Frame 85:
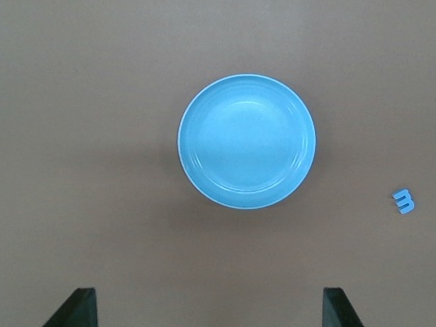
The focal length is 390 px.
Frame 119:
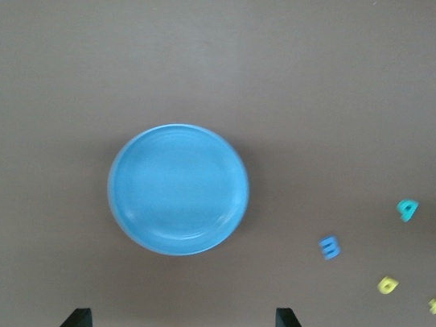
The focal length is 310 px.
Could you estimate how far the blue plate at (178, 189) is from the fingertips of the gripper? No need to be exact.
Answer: The fingertips are 31 cm from the blue plate at (178, 189).
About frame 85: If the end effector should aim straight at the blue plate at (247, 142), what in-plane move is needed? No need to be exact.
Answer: I'd say 3 cm right and 4 cm up.
